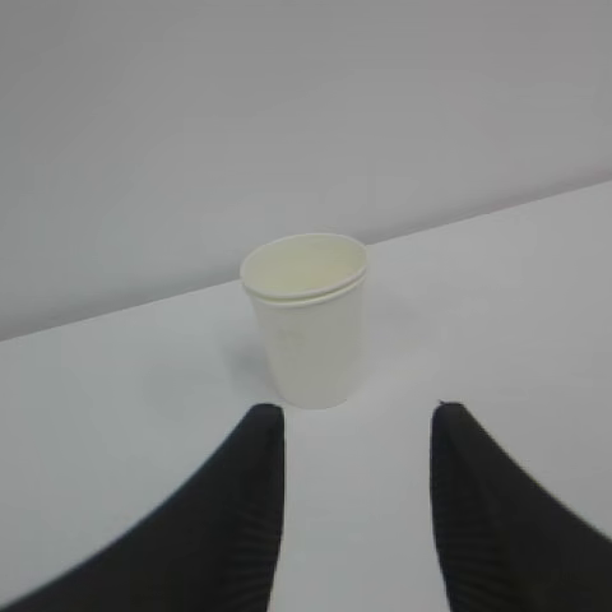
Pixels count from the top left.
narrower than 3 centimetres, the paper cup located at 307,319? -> No
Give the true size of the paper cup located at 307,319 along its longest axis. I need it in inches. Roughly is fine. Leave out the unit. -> 4
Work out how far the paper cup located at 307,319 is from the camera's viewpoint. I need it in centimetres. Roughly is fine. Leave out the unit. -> 33
